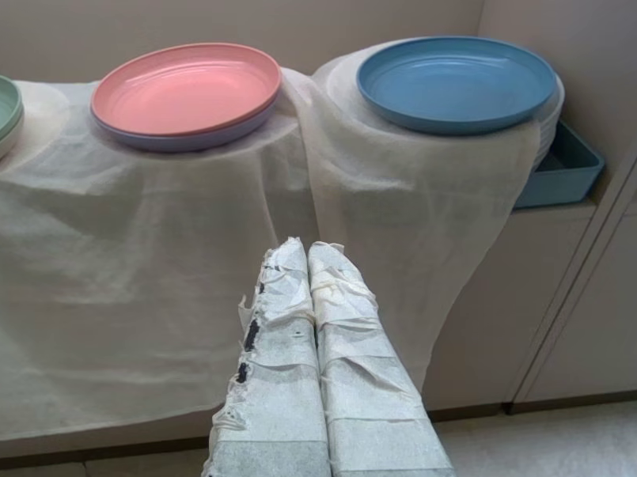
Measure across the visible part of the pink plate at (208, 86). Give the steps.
Actual size ≈ 19.8 cm
Opposite edges: (91, 104), (281, 75)
Apparent size = √((281 − 91)² + (104 − 75)²) = 192 px
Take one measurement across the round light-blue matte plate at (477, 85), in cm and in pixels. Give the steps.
Actual size ≈ 19.3 cm
Opposite edges: (358, 85), (555, 85)
Apparent size = 555 − 358 = 197 px
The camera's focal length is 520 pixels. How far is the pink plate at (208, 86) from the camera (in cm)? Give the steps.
Distance from the camera = focal length × actual size ÷ apparent size = 520 × 19.8 ÷ 192 = 53.6 cm
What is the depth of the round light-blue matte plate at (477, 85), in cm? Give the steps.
Distance from the camera = focal length × actual size ÷ apparent size = 520 × 19.3 ÷ 197 = 50.9 cm
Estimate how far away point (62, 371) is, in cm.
48.4
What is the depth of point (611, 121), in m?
0.487
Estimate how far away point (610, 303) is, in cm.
62.6
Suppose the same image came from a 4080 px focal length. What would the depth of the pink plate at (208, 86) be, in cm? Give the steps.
Distance from the camera = focal length × actual size ÷ apparent size = 4080 × 19.8 ÷ 192 = 420.8 cm
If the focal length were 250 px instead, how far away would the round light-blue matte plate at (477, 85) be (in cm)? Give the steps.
Distance from the camera = focal length × actual size ÷ apparent size = 250 × 19.3 ÷ 197 = 24.5 cm
